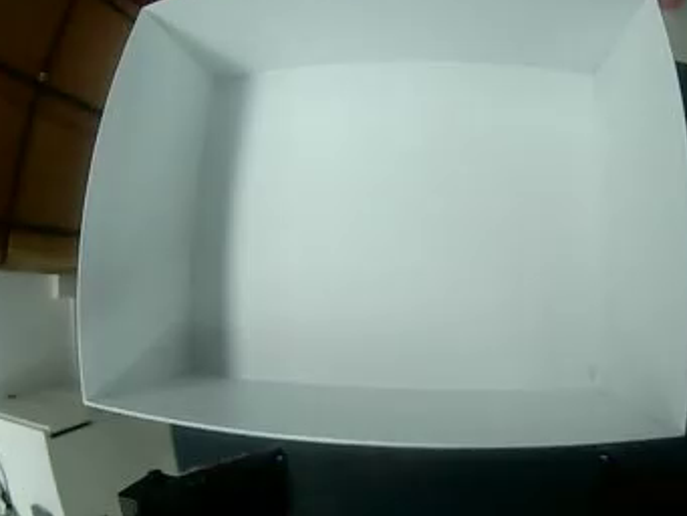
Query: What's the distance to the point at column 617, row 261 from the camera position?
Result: 27.4 cm
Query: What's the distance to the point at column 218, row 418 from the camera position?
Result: 24.1 cm
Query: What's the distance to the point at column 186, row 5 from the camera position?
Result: 27.4 cm
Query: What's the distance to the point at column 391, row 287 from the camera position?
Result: 34.1 cm
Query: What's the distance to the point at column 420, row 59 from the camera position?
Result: 35.3 cm
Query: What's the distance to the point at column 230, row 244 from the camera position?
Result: 37.7 cm
